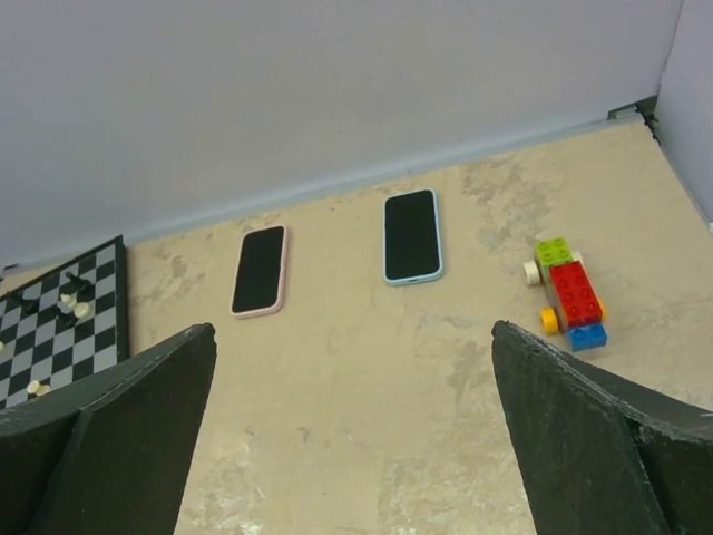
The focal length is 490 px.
point (60, 363) camera depth (metres) ... 0.69
distance from camera to point (686, 505) (metres) ... 0.06
measured depth of point (668, 331) (metres) ... 0.49
depth of point (515, 348) (metres) ... 0.13
